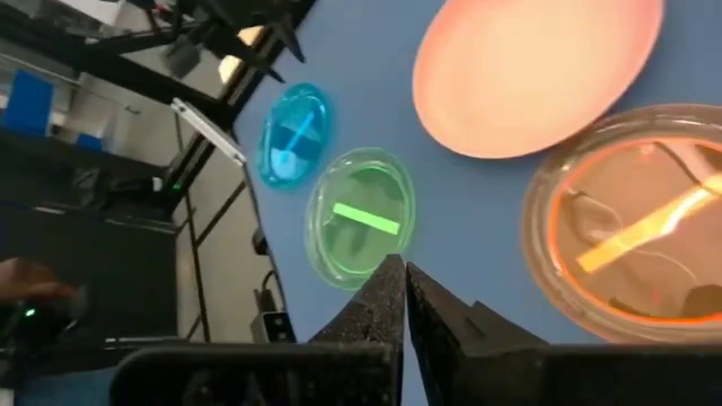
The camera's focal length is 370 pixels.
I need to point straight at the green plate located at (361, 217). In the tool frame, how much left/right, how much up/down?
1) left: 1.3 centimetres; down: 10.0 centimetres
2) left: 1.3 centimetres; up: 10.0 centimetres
1)
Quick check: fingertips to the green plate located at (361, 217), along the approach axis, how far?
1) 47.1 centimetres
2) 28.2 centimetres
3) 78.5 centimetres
2)
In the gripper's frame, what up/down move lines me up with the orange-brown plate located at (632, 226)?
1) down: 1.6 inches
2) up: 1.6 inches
1)
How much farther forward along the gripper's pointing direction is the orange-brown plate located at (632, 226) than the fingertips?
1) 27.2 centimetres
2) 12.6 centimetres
2)
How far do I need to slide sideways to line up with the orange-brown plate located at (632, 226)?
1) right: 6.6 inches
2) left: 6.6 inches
1)
